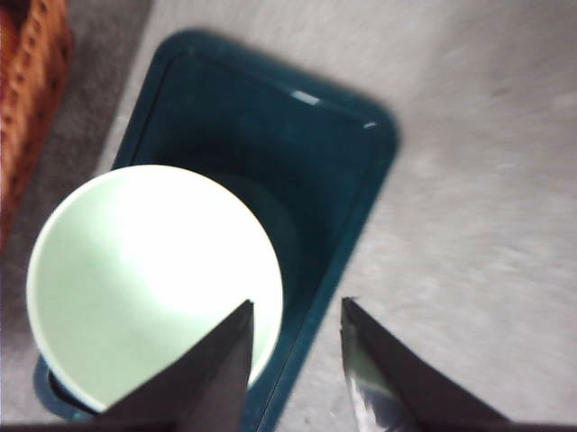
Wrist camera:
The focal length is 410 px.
Operator: From the camera, how far is the bowl @ (x=153, y=285) (mm)? No need to be exact.
Robot: 258 mm.
Operator: Distance of pixel (x=34, y=186) from the lens (mm)? No need to be exact.
Robot: 270 mm.
Operator: Please tell me the depth of the tray @ (x=325, y=181) as seen from the camera. Answer in mm. No need to be exact.
Robot: 254 mm.
Operator: Find the distance between pixel (x=221, y=361) and the camera. Answer in mm. No need to be exact.
Robot: 87 mm.
Operator: Checking: how far is pixel (x=350, y=109) from my camera right now (mm)? No need to be exact.
Robot: 246 mm.
